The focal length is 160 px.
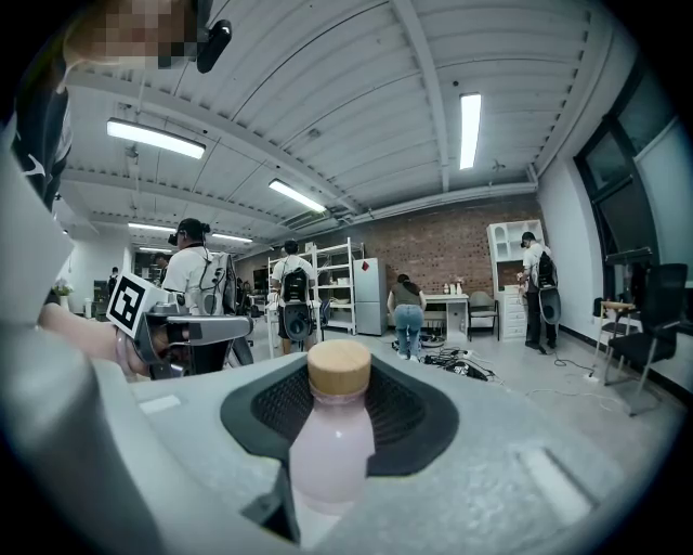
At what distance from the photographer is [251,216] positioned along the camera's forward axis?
11.255 ft

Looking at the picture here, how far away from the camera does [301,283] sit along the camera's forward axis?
1812mm

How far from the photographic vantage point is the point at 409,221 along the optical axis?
128.59 inches

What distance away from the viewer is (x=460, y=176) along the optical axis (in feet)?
7.755

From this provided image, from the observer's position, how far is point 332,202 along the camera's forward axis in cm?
345.1

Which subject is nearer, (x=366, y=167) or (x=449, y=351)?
(x=449, y=351)

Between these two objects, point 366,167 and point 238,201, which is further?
point 238,201

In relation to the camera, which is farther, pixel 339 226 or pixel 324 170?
pixel 339 226

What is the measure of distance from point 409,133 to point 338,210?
2385 millimetres

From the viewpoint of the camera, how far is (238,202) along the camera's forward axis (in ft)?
9.877

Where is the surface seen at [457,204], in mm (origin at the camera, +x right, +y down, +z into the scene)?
(2255, -1388, 2752)

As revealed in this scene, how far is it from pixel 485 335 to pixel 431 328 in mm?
1009

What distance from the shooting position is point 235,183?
238.6 cm

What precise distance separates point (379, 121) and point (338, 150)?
68.5cm

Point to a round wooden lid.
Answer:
(337, 368)

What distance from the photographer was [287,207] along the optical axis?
11.750ft

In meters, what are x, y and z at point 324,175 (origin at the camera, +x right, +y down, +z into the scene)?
(-0.334, -1.668, 2.518)

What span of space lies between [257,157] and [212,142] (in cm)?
65.2
